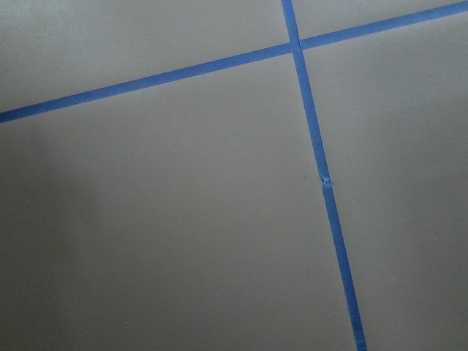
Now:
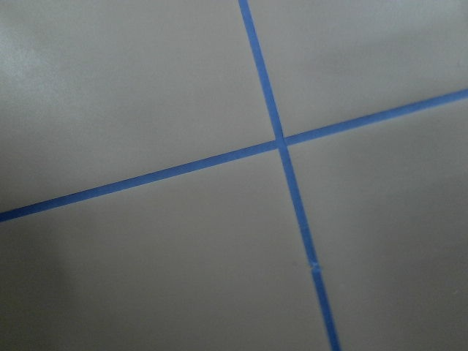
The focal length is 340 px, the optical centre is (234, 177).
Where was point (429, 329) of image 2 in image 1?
[441, 248]
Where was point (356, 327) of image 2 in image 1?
[366, 245]
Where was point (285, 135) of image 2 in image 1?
[301, 37]
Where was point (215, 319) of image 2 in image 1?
[218, 234]
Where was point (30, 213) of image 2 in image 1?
[16, 118]
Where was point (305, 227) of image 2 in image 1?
[318, 140]
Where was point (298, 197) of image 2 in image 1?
[312, 107]
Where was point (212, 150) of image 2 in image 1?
[219, 52]
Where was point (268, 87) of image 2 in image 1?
out of view
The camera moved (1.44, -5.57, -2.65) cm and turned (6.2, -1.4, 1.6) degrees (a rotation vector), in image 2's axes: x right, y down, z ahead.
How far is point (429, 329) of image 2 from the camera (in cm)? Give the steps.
Match in image 1: (441, 248)
Lens distortion: small
Corrected for the turn = (441, 248) rotated by (-6.2, 1.4, -1.6) degrees = (461, 283)
Disparity in y = 283 − 329 = -46 px
Pixels from centre = 283 − 177 = 106 px
Depth = (focal length × move down − pixels from centre × move ahead) / disparity = (340 × (-5.57) − 106 × (-2.65)) / (-46) = (-1893.8 − (-280.9)) / (-46) = -1612.9 / (-46) = 35.1 cm
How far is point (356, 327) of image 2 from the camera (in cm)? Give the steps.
Match in image 1: (366, 245)
Lens distortion: small
Corrected for the turn = (366, 245) rotated by (-6.2, 1.4, -1.6) degrees = (382, 281)
Disparity in y = 281 − 327 = -46 px
Pixels from centre = 281 − 177 = 104 px
Depth = (focal length × move down − pixels from centre × move ahead) / disparity = (340 × (-5.57) − 104 × (-2.65)) / (-46) = (-1893.8 − (-275.6)) / (-46) = -1618.2 / (-46) = 35.2 cm
